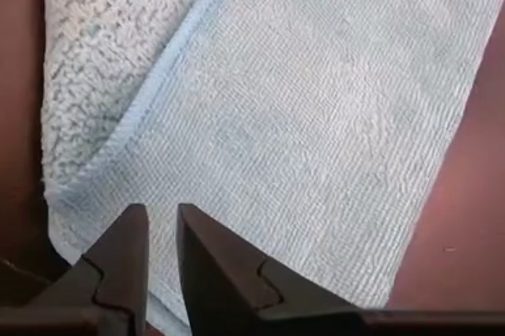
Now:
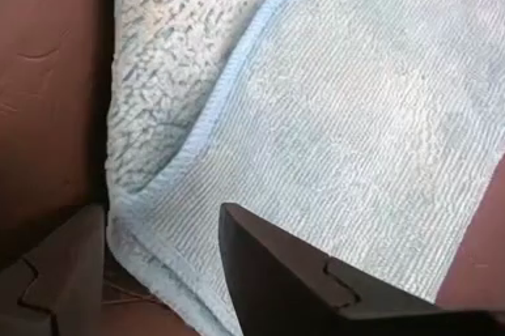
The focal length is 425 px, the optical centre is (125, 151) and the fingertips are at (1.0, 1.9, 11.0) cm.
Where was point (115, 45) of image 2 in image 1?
[46, 47]
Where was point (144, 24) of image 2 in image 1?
[69, 23]
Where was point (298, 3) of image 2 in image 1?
out of view
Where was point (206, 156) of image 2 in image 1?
[137, 145]
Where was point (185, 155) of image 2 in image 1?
[114, 144]
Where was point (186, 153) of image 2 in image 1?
[114, 142]
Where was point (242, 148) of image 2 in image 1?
[180, 138]
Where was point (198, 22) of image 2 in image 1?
[127, 20]
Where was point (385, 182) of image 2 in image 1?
[337, 166]
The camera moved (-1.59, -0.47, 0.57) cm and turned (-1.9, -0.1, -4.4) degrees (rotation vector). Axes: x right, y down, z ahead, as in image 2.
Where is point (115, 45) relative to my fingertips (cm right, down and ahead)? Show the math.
In image 1: (46, 47)
Lens distortion: small
Without the rotation = (46, 47) rotated by (1.9, 0.1, 4.4) degrees = (55, 26)
Parallax in x = 55 - 115 = -60 px
Pixels from centre = 55 - 125 = -70 px
Depth = (focal length * move right - pixels from centre * move ahead) / parallax = (425 * (-1.59) - (-70) * 0.57) / (-60) = (-675.75 - (-39.9)) / (-60) = -635.85 / (-60) = 10.6 cm
Right of the camera = (x - centre x) * depth / focal length = (115 - 125) * 10.6 / 425 = -0.2 cm
Down from the camera = (y - centre y) * depth / focal length = (45 - 151) * 10.6 / 425 = -2.6 cm
From the fingertips = (right, down, depth) - fingertips = (-0.2, -2.6, 10.6) - (1.0, 1.9, 11.0) = (-1.2, -4.5, -0.4) cm
Between the fingers? no
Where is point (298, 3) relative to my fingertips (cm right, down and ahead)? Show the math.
In image 1: out of view, so can't triangulate
Depth by eye ~ 14.3 cm
Right of the camera = (x - centre x) * depth / focal length = (298 - 125) * 14.3 / 425 = 5.8 cm
Down from the camera = (y - centre y) * depth / focal length = (3 - 151) * 14.3 / 425 = -5.0 cm
From the fingertips = (right, down, depth) - fingertips = (5.8, -5.0, 14.3) - (1.0, 1.9, 11.0) = (4.8, -6.9, 3.3) cm
Between the fingers? no
